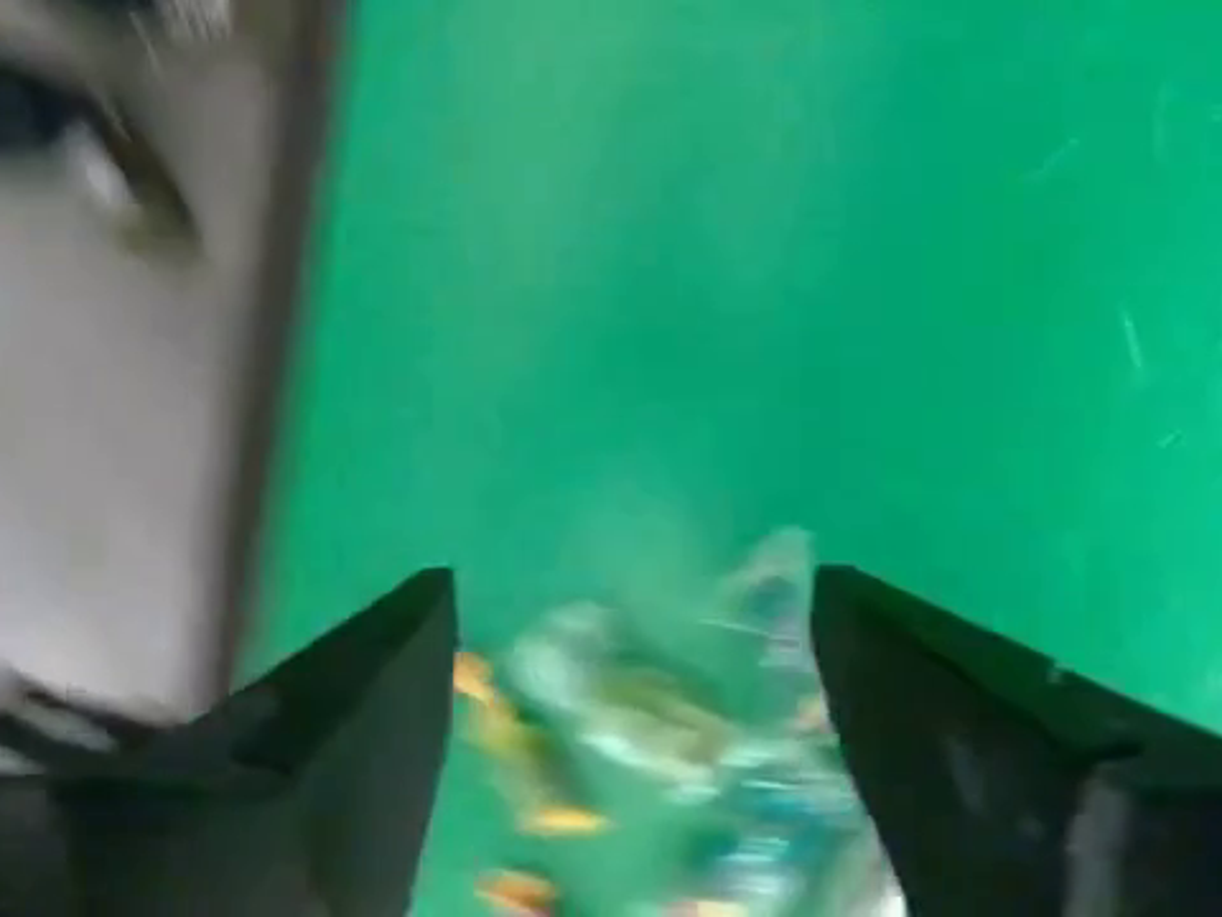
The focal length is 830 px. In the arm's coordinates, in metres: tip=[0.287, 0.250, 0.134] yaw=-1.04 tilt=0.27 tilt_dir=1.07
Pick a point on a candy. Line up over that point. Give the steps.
Candy: at (670, 691)
Spot straight below the gripper: (672, 459)
Error right in the image ≈ 0.001 m
Error up in the image ≈ -0.074 m
Image right, in the arm's axes = (cos(yaw), sin(yaw)) = (cos(-1.04), sin(-1.04)) = (0.506, -0.862)
Image up, in the arm's axes = (-sin(yaw), cos(yaw)) = (0.862, 0.506)
Move = error right × image right + error up × image up = 0.001 × (0.506, -0.862) + (-0.074) × (0.862, 0.506) = (-0.063, -0.038) m
Goal = tip + move = (0.287, 0.250) + (-0.063, -0.038) = (0.224, 0.212) m
Distance to move = √((-0.063)² + (-0.038)²) = 0.074 m
Lined up before the move (within 0.02 m)? 0.074 ≥ 0.02, so no
